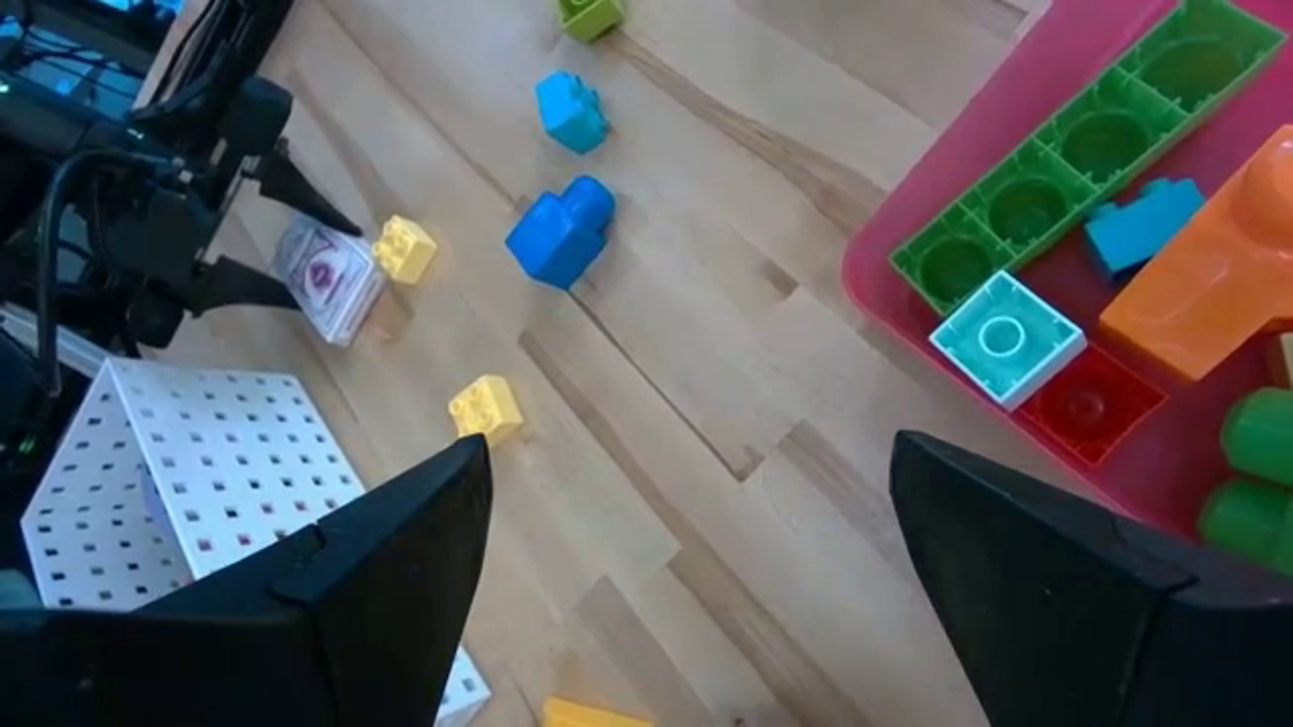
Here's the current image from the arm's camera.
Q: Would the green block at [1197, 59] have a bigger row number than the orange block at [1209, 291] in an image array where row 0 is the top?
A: no
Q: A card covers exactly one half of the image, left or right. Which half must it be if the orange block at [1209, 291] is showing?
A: left
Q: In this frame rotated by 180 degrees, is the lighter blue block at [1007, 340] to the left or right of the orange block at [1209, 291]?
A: right
